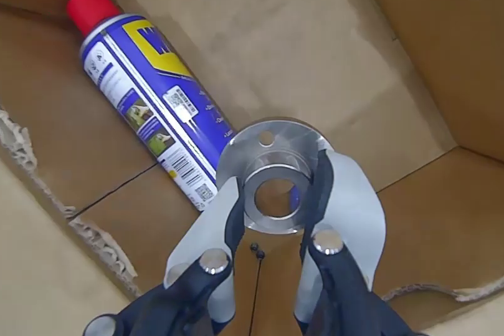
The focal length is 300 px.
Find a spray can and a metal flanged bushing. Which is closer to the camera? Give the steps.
Spray can: at (125, 53), depth ≈ 20.7 cm
Metal flanged bushing: at (272, 149), depth ≈ 12.3 cm
Compare the depths: 12.3 < 20.7
Answer: metal flanged bushing
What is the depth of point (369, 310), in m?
0.07
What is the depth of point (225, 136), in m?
0.23
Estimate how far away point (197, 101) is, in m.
0.23
